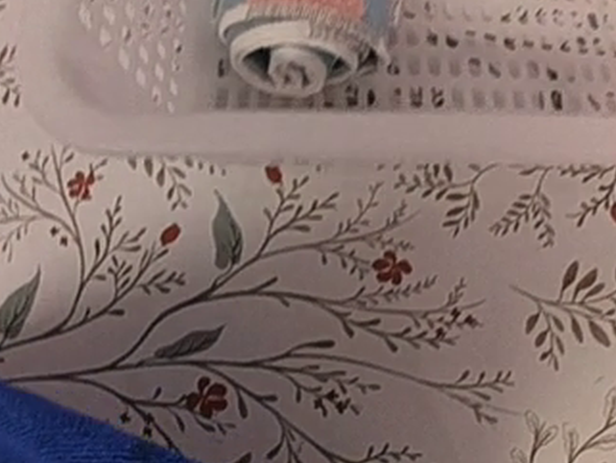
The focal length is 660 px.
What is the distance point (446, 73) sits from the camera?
284 mm

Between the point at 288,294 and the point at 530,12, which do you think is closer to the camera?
the point at 288,294

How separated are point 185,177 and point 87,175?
0.147ft

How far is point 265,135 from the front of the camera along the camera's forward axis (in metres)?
0.167

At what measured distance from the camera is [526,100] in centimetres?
28.0

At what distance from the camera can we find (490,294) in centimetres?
26.1

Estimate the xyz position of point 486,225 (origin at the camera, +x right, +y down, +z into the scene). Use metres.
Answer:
(0.075, -0.002, 0.269)

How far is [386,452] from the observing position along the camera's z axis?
9.55 inches

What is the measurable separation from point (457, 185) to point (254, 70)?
99mm

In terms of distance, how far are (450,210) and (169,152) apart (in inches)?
5.57

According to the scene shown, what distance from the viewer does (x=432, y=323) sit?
257mm

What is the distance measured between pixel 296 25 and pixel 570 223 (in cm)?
14.5

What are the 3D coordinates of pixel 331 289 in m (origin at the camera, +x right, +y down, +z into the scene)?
(0.009, 0.023, 0.262)

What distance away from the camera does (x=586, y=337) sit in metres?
0.254

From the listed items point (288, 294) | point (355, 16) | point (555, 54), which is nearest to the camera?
point (355, 16)

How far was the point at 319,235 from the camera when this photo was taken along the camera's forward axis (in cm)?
26.8

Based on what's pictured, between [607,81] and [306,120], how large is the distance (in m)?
0.192

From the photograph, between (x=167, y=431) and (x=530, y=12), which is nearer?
(x=167, y=431)

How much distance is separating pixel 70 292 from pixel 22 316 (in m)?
0.024

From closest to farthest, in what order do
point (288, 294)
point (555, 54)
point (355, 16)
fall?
1. point (355, 16)
2. point (288, 294)
3. point (555, 54)

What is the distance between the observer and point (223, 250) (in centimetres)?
26.7

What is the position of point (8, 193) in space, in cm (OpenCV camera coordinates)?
(-13.5, -1.6, 27.4)

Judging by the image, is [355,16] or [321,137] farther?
[355,16]
